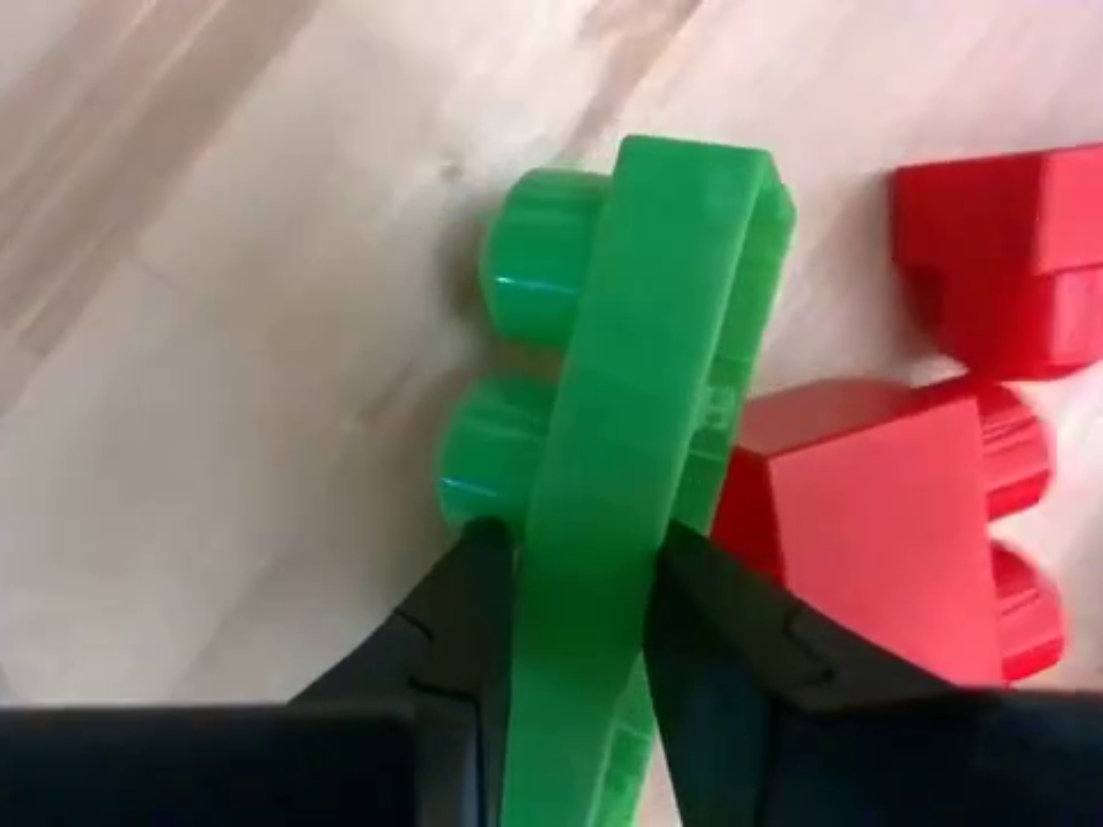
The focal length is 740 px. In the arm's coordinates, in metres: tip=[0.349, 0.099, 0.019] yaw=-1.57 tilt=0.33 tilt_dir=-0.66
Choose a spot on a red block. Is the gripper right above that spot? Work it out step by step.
Red block: pixel (1055, 242)
Spot straight below the gripper: (566, 542)
Error right in the image ≈ 0.071 m
Error up in the image ≈ 0.044 m
Image right, in the arm's axes = (cos(yaw), sin(yaw)) = (cos(-1.57), sin(-1.57)) = (0.001, -1.000)
Image up, in the arm's axes = (-sin(yaw), cos(yaw)) = (1.000, 0.001)
Move = error right · image right + error up · image up = 0.071 · (0.001, -1.000) + 0.044 · (1.000, 0.001) = (0.044, -0.071) m
New position = tip + move = (0.349, 0.099) + (0.044, -0.071) = (0.393, 0.028) m
Length of the move = √(0.044² + (-0.071)²) = 0.084 m
Lined up (within 0.02 m)? 0.084 ≥ 0.02, so no
